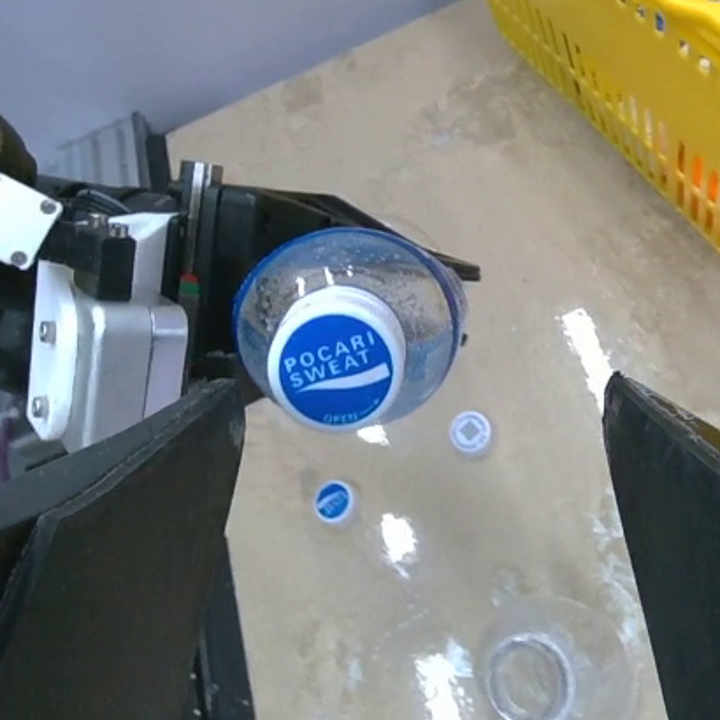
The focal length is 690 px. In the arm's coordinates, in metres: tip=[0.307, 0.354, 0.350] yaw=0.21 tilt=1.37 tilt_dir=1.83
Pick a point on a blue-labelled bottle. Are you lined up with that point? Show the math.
Blue-labelled bottle: pixel (348, 316)
Going straight down, the gripper lands at: (554, 578)
Offset right in the image ≈ -0.013 m
Offset up in the image ≈ 0.013 m
Image right, in the arm's axes = (cos(yaw), sin(yaw)) = (cos(0.21), sin(0.21)) = (0.978, 0.208)
Image up, in the arm's axes = (-sin(yaw), cos(yaw)) = (-0.208, 0.978)
Move = offset right × image right + offset up × image up = -0.013 × (0.978, 0.208) + 0.013 × (-0.208, 0.978) = (-0.015, 0.010) m
Target = tip + move = (0.307, 0.354) + (-0.015, 0.010) = (0.292, 0.364) m
Length of the move = √((-0.015)² + 0.010²) = 0.018 m
Lined up (within 0.02 m)? 0.018 < 0.02, so yes
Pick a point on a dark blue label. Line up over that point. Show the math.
Dark blue label: pixel (336, 364)
Going straight down, the gripper lands at: (554, 578)
Offset right in the image ≈ -0.016 m
Offset up in the image ≈ 0.005 m
Image right, in the arm's axes = (cos(yaw), sin(yaw)) = (cos(0.21), sin(0.21)) = (0.978, 0.208)
Image up, in the arm's axes = (-sin(yaw), cos(yaw)) = (-0.208, 0.978)
Move = offset right × image right + offset up × image up = -0.016 × (0.978, 0.208) + 0.005 × (-0.208, 0.978) = (-0.017, 0.002) m
Target = tip + move = (0.307, 0.354) + (-0.017, 0.002) = (0.290, 0.356) m
Length of the move = √((-0.017)² + 0.002²) = 0.017 m
Lined up already (within 0.02 m)? 0.017 < 0.02, so yes
